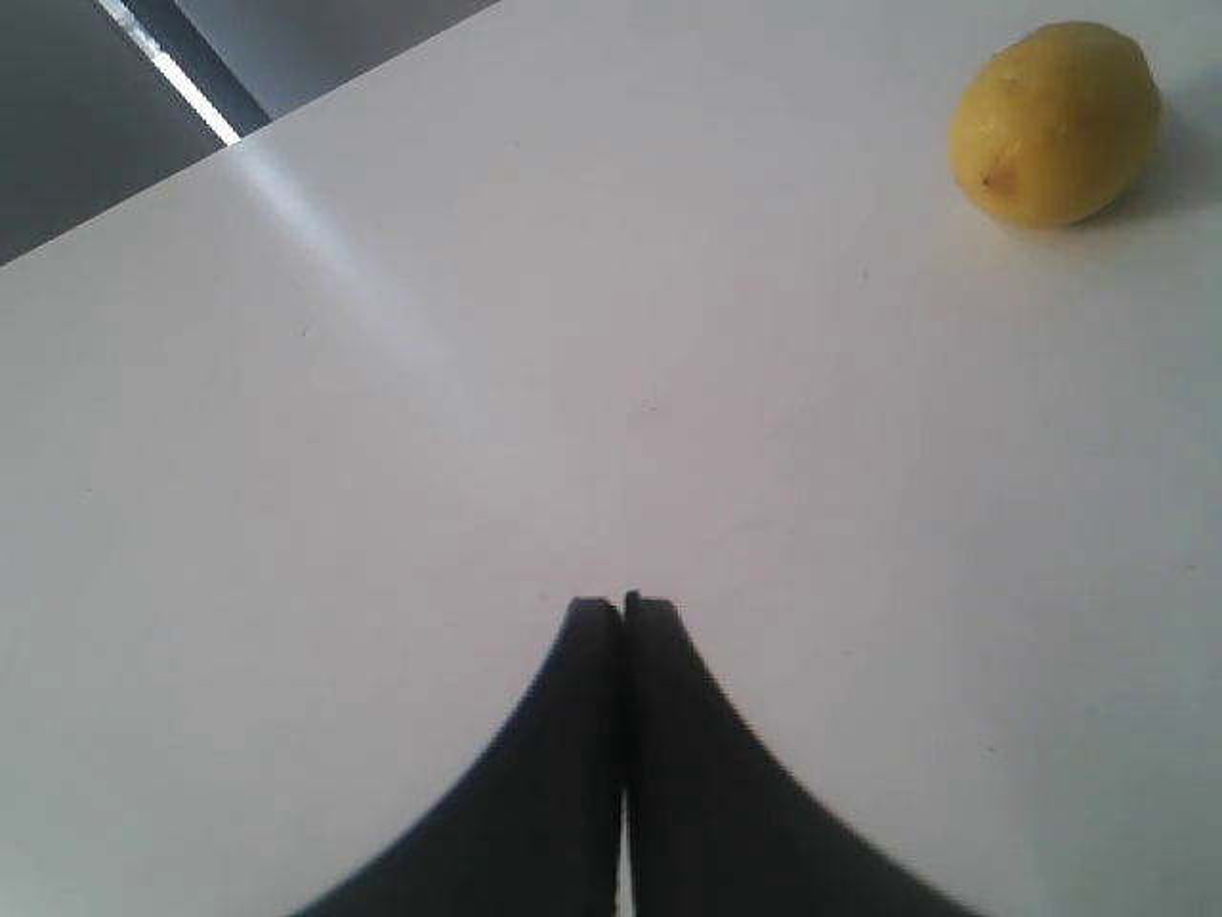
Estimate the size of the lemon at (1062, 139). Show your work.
Physical size ≈ 5.6 cm
Edges: (1008, 49), (1105, 209)
Size in the image = √((1105 − 1008)² + (209 − 49)²) = 187 px
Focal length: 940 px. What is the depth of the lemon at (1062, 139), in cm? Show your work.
Distance from the camera = focal length × physical size ÷ size in the image = 940 × 5.6 ÷ 187 = 28.1 cm
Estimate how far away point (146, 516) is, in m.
0.434
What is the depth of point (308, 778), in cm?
29.0
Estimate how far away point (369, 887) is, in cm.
6.2
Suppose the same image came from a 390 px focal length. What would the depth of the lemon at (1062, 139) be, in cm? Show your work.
Distance from the camera = focal length × physical size ÷ size in the image = 390 × 5.6 ÷ 187 = 11.7 cm
